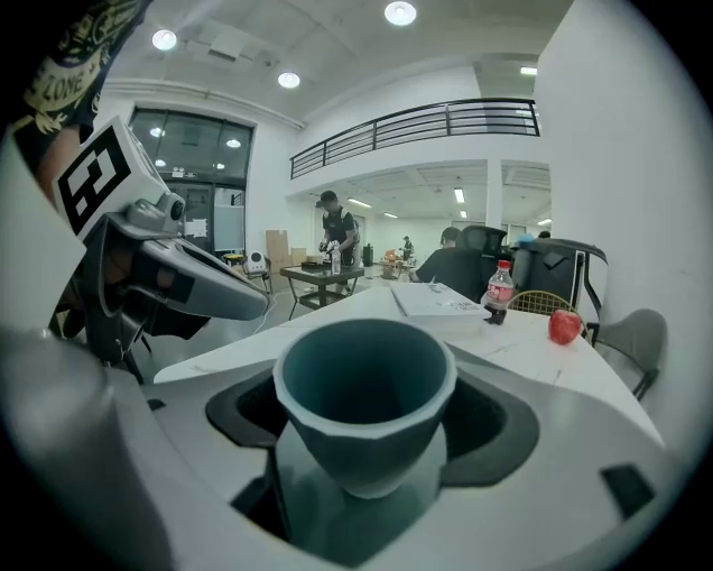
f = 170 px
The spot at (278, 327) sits 340 mm from the camera.
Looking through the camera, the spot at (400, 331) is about 96 mm away.
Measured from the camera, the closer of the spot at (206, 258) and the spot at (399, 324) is the spot at (399, 324).
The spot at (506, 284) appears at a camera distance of 324 mm.
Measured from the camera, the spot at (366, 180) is 3765 mm away.
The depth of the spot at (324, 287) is 1346 mm.
